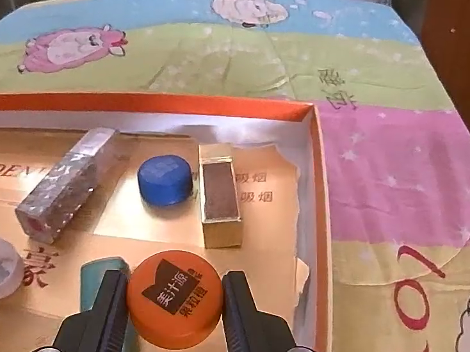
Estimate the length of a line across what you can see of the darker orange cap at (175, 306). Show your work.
Physical size ≈ 3.1 cm
Edges: (175, 249), (175, 350)
Apparent size = 350 − 249 = 101 px
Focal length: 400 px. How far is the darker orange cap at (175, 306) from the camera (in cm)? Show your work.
Distance = focal length × physical size / apparent size = 400 × 3.1 / 101 = 12.3 cm
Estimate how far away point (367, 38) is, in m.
0.354
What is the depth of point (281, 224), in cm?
19.1
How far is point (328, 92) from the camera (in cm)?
28.5
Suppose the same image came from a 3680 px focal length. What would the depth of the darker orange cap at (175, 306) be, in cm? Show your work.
Distance = focal length × physical size / apparent size = 3680 × 3.1 / 101 = 113.0 cm
